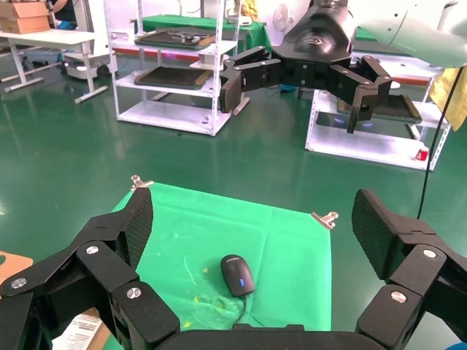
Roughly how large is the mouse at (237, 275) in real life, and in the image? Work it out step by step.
True span ~ 9.3 cm
Edge pixels: (229, 255), (246, 295)
Span in the image = sqrt((246 - 229)**2 + (295 - 255)**2) = 43 px
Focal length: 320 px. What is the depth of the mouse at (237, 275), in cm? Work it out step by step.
Distance = focal length * true span / span in the image = 320 * 9.3 / 43 = 69.2 cm
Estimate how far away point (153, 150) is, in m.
2.357
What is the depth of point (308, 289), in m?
0.674
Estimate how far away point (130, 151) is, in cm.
233.1
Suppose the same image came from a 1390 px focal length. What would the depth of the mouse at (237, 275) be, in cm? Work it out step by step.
Distance = focal length * true span / span in the image = 1390 * 9.3 / 43 = 300.6 cm
